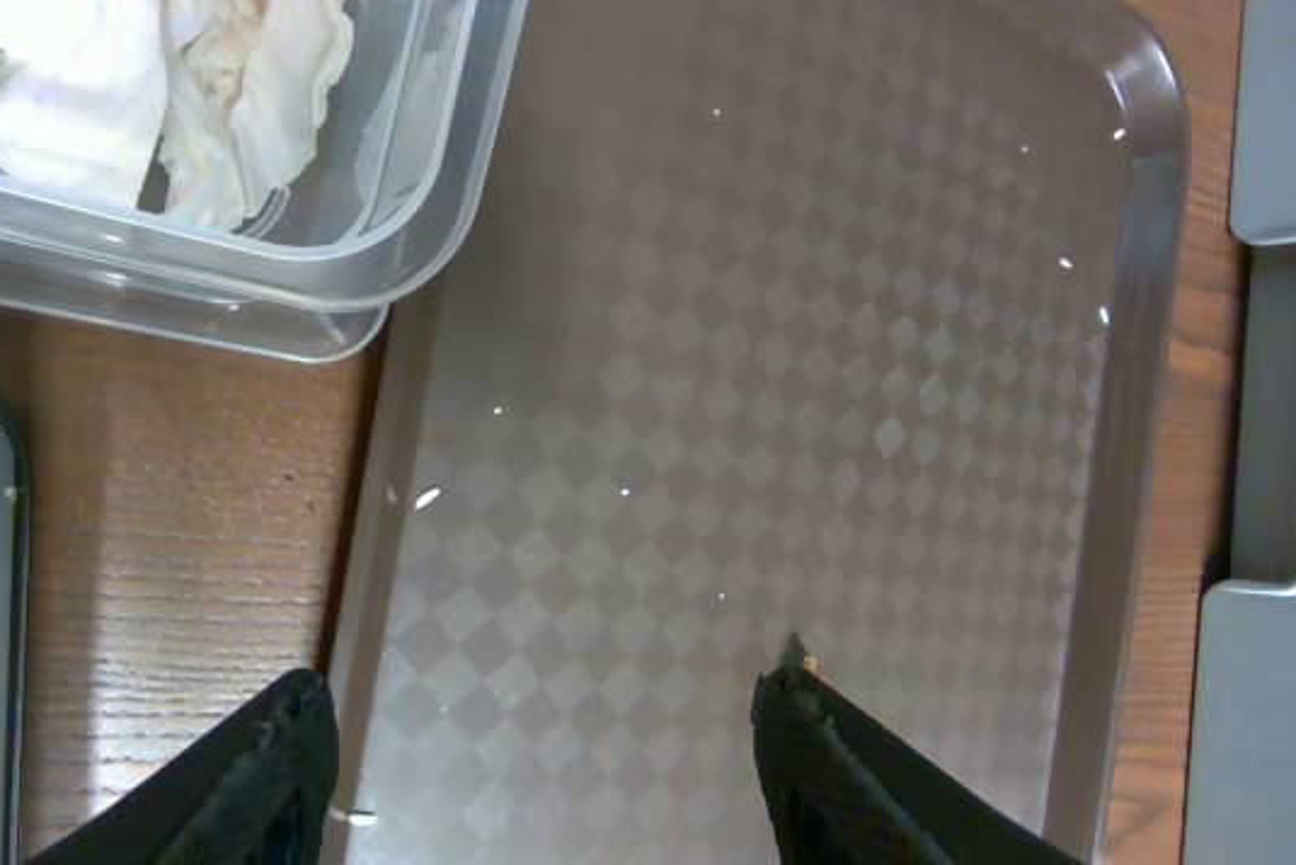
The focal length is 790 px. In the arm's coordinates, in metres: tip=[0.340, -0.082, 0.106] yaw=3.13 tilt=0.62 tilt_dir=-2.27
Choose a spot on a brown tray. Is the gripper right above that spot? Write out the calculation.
Brown tray: at (766, 408)
Going straight down, the gripper lands at: (350, 564)
Error right in the picture ≈ 0.129 m
Error up in the picture ≈ 0.042 m
Picture right, in the arm's axes = (cos(yaw), sin(yaw)) = (cos(3.13), sin(3.13)) = (-1.000, 0.012)
Picture up, in the arm's axes = (-sin(yaw), cos(yaw)) = (-0.012, -1.000)
Move = error right · picture right + error up · picture up = 0.129 · (-1.000, 0.012) + 0.042 · (-0.012, -1.000) = (-0.130, -0.040) m
Goal = tip + move = (0.340, -0.082) + (-0.130, -0.040) = (0.210, -0.122) m
Length of the move = √((-0.130)² + (-0.040)²) = 0.136 m
Lined up (within 0.02 m)? 0.136 ≥ 0.02, so no
